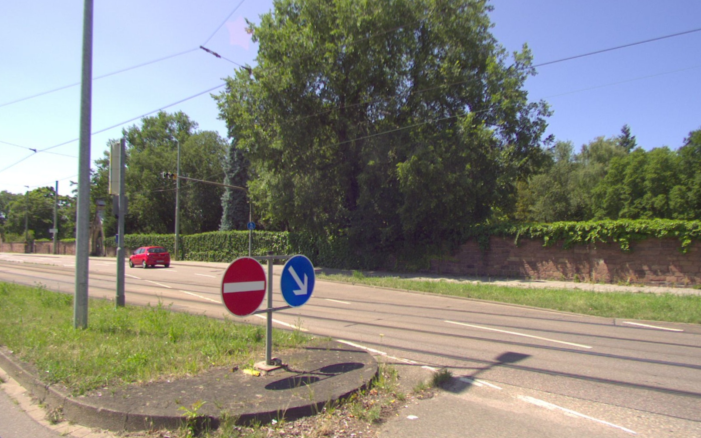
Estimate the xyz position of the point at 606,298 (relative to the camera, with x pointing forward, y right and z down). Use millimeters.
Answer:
(11878, 6952, 2119)

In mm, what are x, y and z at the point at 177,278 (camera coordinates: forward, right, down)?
(21832, -8790, 2951)

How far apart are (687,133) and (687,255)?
5004 centimetres

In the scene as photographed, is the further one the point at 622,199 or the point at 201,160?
the point at 622,199

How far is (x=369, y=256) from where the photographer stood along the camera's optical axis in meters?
24.7

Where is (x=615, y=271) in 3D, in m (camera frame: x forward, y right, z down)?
(17.18, 10.41, 2.03)

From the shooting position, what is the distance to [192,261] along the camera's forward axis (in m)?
37.6

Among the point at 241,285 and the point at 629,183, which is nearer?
the point at 241,285

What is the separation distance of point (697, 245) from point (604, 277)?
124 inches

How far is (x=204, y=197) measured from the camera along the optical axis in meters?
48.9

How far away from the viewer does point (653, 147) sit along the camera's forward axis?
56.0 metres

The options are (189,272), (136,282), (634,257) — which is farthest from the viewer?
(189,272)

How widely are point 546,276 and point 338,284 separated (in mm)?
8982

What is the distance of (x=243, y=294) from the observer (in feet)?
48.0

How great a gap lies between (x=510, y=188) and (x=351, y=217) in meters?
8.67

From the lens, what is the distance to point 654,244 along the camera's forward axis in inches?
648

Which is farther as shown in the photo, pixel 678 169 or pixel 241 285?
pixel 678 169

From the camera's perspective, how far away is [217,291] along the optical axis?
50.4ft

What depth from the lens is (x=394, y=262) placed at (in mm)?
24021

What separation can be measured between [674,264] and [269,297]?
14.6 metres

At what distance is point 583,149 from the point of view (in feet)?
209

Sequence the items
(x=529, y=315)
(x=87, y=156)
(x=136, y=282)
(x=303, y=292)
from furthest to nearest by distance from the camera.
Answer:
(x=136, y=282) → (x=303, y=292) → (x=529, y=315) → (x=87, y=156)

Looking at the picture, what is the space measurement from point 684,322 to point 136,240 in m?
45.8
